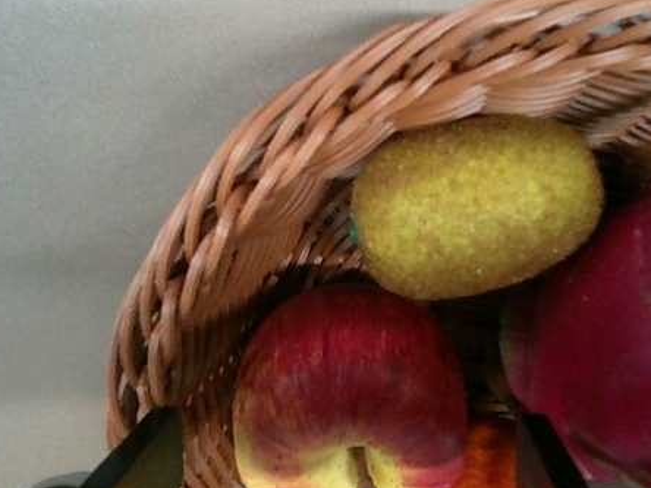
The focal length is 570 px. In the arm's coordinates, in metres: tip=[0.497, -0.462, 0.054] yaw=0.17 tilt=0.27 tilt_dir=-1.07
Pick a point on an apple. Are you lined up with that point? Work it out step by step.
Apple: pixel (348, 409)
Where the gripper would land: (350, 445)
Error right in the picture ≈ 0.000 m
Error up in the picture ≈ 0.022 m
Picture right, in the arm's axes = (cos(yaw), sin(yaw)) = (cos(0.17), sin(0.17)) = (0.986, 0.169)
Picture up, in the arm's axes = (-sin(yaw), cos(yaw)) = (-0.169, 0.986)
Move = error right * picture right + error up * picture up = 0.000 * (0.986, 0.169) + 0.022 * (-0.169, 0.986) = (-0.004, 0.022) m
New position = tip + move = (0.497, -0.462) + (-0.004, 0.022) = (0.493, -0.440) m
Distance to move = sqrt((-0.004)^2 + 0.022^2) = 0.022 m
Lined up (within 0.02 m)? 0.022 >= 0.02, so no
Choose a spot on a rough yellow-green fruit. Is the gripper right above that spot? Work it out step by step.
Rough yellow-green fruit: pixel (475, 207)
Where the gripper would land: (350, 445)
Error right in the picture ≈ 0.033 m
Error up in the picture ≈ 0.073 m
Picture right, in the arm's axes = (cos(yaw), sin(yaw)) = (cos(0.17), sin(0.17)) = (0.986, 0.169)
Picture up, in the arm's axes = (-sin(yaw), cos(yaw)) = (-0.169, 0.986)
Move = error right * picture right + error up * picture up = 0.033 * (0.986, 0.169) + 0.073 * (-0.169, 0.986) = (0.020, 0.078) m
New position = tip + move = (0.497, -0.462) + (0.020, 0.078) = (0.517, -0.384) m
Distance to move = sqrt(0.020^2 + 0.078^2) = 0.081 m
Lined up (within 0.02 m)? 0.081 >= 0.02, so no
